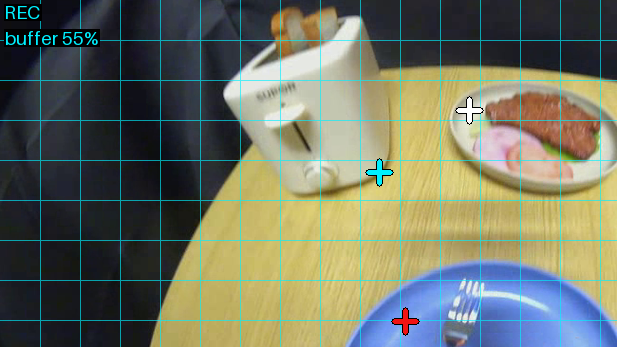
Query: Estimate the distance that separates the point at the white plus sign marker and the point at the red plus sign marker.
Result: Around 11.3 in.
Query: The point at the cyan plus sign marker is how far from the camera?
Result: Around 13.3 in.
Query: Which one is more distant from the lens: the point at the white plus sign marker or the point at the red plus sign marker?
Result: The point at the white plus sign marker.
